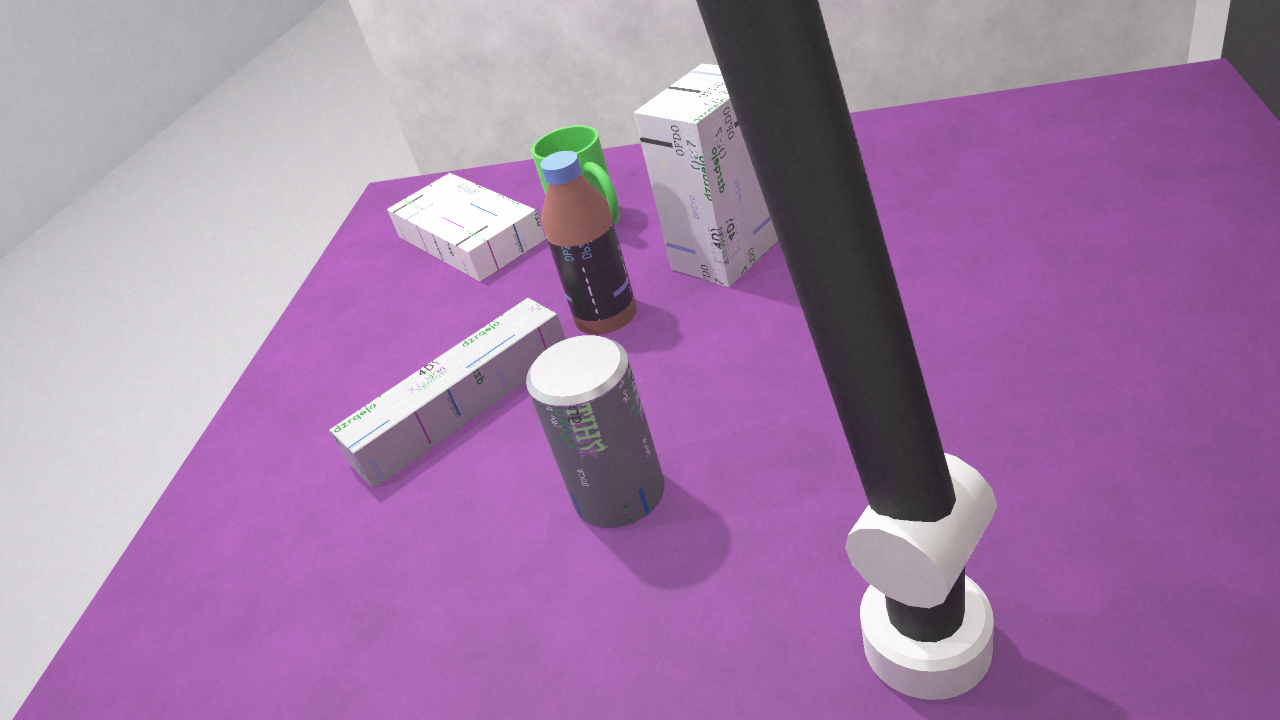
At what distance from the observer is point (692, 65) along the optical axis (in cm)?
117.4

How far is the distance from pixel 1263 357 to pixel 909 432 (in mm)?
377

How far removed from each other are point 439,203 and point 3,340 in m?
2.197

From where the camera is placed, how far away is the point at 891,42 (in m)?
1.126

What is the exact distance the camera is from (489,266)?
924 millimetres

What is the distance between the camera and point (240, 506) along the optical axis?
2.442 feet

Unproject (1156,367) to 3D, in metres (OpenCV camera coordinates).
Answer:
(0.354, 0.005, 0.645)

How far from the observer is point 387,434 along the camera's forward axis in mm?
714

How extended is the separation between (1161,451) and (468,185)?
0.705 m

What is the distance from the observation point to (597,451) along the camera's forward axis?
59.0cm

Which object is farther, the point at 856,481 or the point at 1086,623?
the point at 856,481

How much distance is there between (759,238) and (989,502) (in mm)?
428

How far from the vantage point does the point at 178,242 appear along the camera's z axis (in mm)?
2806

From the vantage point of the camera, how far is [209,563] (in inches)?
27.64

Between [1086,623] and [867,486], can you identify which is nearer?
[867,486]

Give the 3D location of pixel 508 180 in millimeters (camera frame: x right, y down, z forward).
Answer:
(-151, -206, 1080)

